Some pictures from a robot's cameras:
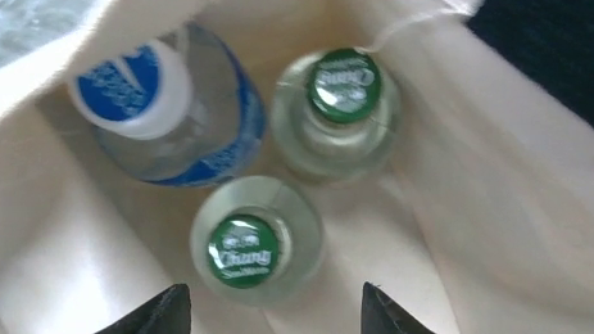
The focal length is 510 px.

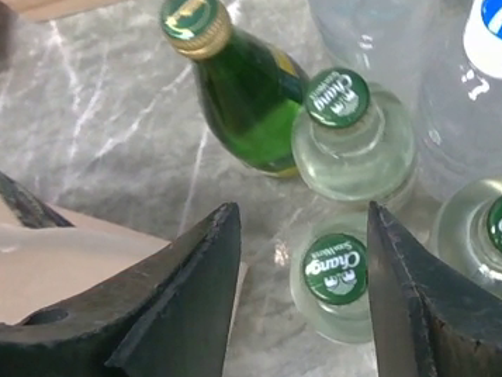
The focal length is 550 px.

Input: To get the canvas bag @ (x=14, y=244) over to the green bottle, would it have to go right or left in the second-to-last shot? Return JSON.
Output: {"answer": "right"}
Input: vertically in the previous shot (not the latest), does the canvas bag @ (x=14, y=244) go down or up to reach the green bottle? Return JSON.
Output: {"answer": "up"}
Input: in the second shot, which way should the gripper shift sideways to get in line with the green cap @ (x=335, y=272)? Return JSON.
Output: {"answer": "right"}
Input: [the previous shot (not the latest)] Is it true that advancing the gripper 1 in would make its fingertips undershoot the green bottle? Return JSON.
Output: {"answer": true}
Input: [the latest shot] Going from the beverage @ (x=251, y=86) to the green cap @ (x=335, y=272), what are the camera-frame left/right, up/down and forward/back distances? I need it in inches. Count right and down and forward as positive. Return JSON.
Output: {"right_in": 1.6, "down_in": 3.0, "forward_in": -2.5}
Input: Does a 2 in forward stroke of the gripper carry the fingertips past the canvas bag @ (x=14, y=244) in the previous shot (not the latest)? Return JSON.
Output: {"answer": true}
